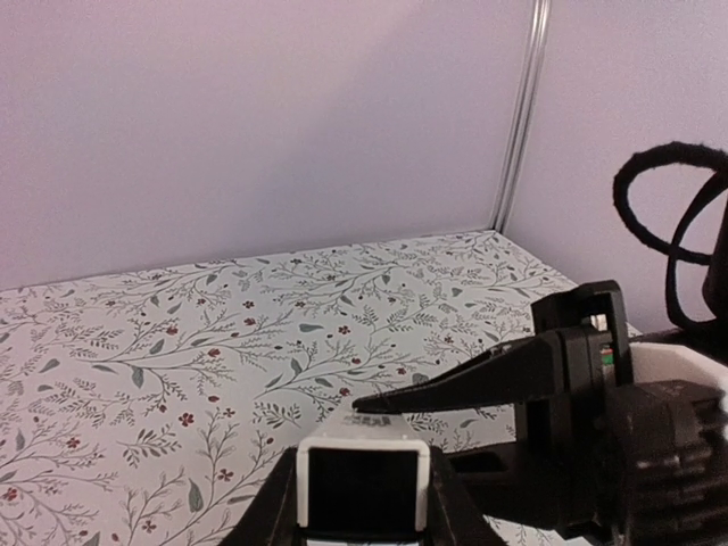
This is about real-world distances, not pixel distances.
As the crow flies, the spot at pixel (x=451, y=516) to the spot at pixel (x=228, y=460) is 32 cm.
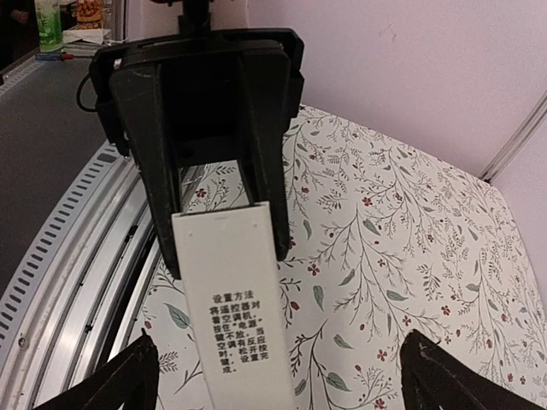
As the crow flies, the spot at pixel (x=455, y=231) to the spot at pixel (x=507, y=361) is 25 cm.
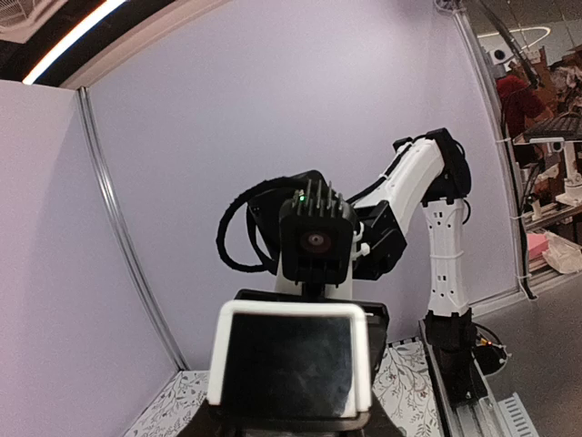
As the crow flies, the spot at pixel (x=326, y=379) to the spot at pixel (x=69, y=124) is 97 cm.
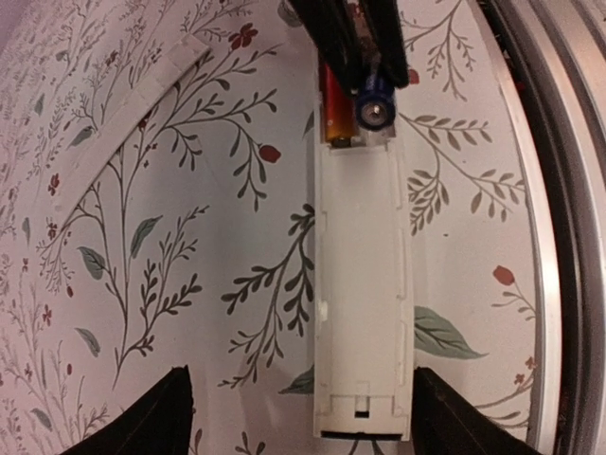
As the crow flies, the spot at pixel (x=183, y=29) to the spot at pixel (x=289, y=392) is 21 cm.
